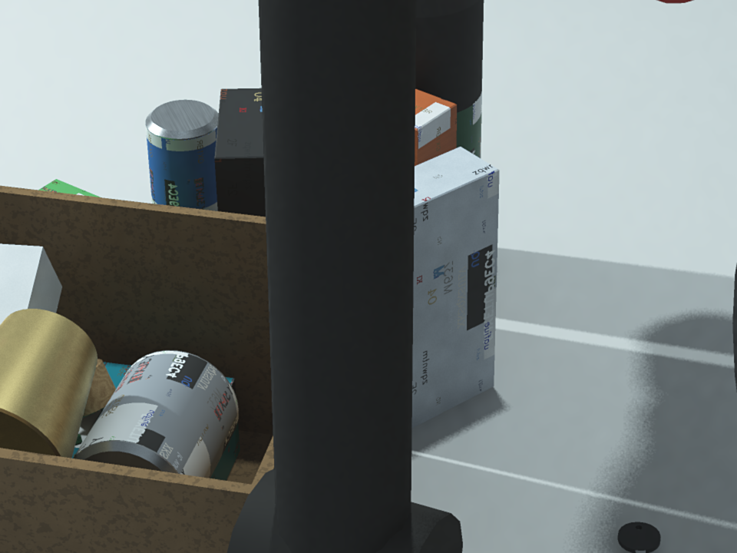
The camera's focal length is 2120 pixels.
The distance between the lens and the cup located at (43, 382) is 1.16 m.
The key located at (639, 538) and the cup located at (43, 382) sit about 0.40 m from each other.
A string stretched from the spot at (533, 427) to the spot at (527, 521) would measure 0.10 m.
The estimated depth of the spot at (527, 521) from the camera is 1.34 m.
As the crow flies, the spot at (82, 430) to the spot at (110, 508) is 0.20 m.
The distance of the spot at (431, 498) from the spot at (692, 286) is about 0.31 m.
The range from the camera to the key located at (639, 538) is 1.32 m.
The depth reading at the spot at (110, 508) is 1.13 m.
